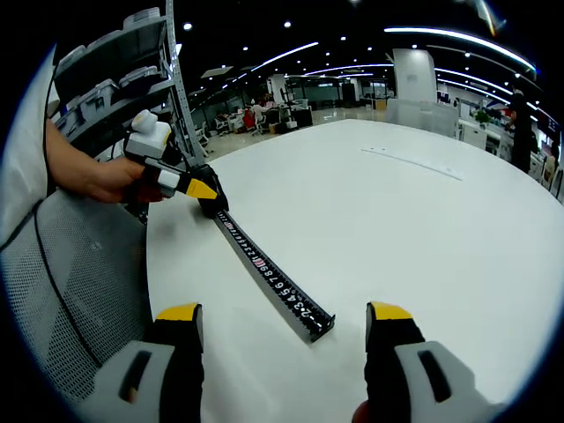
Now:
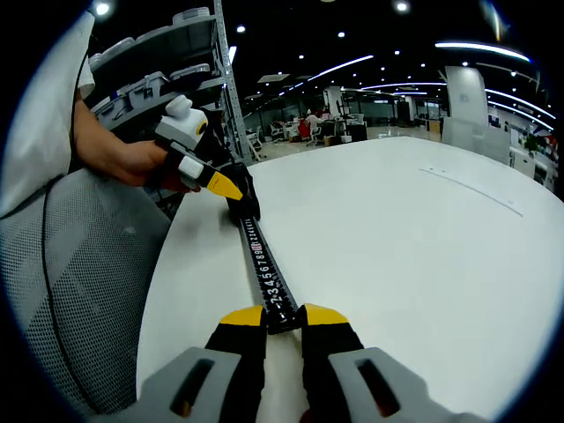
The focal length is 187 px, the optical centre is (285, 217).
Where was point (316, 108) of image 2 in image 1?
[260, 98]
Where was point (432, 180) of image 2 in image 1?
[375, 158]
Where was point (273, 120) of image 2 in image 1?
[217, 113]
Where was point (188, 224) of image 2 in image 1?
[164, 225]
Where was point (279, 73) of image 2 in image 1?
[223, 66]
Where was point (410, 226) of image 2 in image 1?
[356, 198]
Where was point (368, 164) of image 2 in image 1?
[316, 150]
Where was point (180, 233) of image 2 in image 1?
[159, 234]
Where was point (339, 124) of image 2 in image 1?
[284, 111]
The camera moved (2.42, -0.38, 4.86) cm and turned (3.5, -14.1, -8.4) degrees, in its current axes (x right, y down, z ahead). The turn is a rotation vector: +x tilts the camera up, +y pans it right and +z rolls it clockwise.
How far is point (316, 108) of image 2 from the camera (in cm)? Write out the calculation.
In image 1: (260, 98)
Lens distortion: too large to triangulate
Depth ≈ 549.0 cm
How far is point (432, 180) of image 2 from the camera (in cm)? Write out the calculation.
In image 1: (375, 158)
Lens distortion: too large to triangulate
Depth ≈ 30.4 cm
